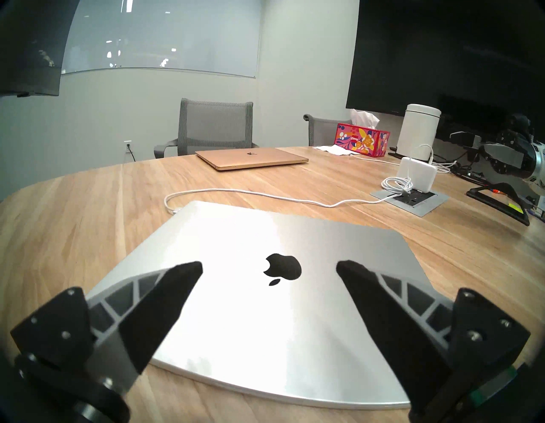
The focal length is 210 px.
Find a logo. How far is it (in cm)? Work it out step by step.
Position in the image: (281, 268)
Edges: (263, 272), (299, 262)
Span in pixels = √((299 − 263)² + (272 − 262)²) = 37 px
True span ≈ 3.9 cm
Distance from the camera = focal length × true span ÷ span in pixels = 210 × 3.9 ÷ 37 = 22.1 cm
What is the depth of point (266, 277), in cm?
19.0
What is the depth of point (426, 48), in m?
0.840
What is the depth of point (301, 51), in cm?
168.2
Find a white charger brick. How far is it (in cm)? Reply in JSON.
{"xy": [415, 177], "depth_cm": 50.9}
